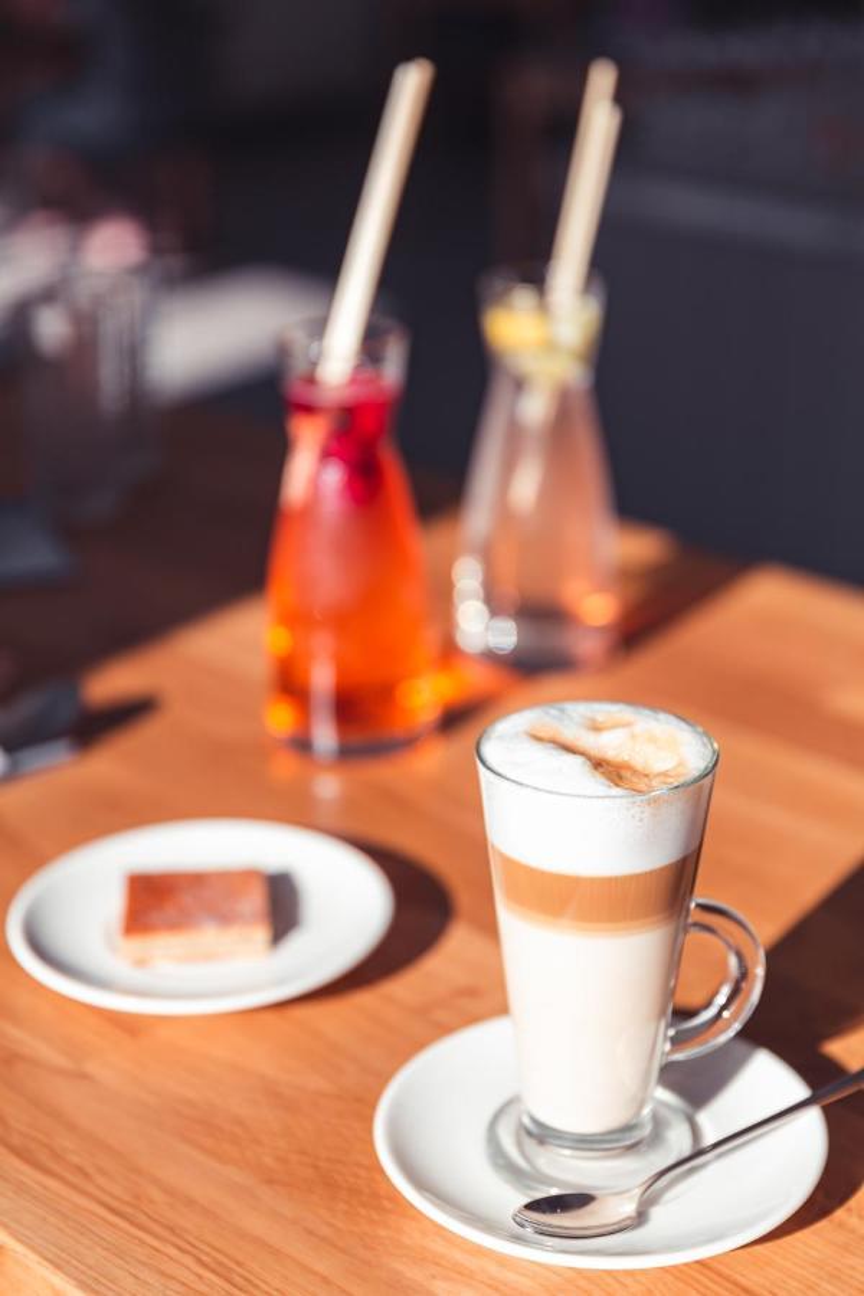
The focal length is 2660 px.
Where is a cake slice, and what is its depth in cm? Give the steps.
Location: (196, 916)
Edges: (123, 922), (270, 910)
Apparent size = sqrt((270 - 123)^2 + (922 - 910)^2) = 147 px
True size: about 5.4 cm
Depth = focal length * true size / apparent size = 2660 * 5.4 / 147 = 97.7 cm
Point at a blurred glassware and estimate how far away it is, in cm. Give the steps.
Location: (349, 560)
Edges: (323, 323), (353, 750)
Apparent size = sqrt((353 - 323)^2 + (750 - 323)^2) = 428 px
True size: about 18.8 cm
Depth = focal length * true size / apparent size = 2660 * 18.8 / 428 = 116.8 cm
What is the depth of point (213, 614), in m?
1.337
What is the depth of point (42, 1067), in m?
0.936
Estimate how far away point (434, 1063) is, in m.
0.915
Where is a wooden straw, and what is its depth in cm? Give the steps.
Location: (373, 221)
Edges: (330, 382), (419, 59)
Apparent size = sqrt((419 - 330)^2 + (382 - 59)^2) = 335 px
True size: about 13.9 cm
Depth = focal length * true size / apparent size = 2660 * 13.9 / 335 = 110.4 cm
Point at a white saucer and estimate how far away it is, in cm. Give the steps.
Location: (677, 1220)
Edges: (375, 1138), (820, 1172)
Apparent size = sqrt((820 - 375)^2 + (1172 - 1138)^2) = 446 px
True size: about 14.6 cm
Depth = focal length * true size / apparent size = 2660 * 14.6 / 446 = 87.1 cm
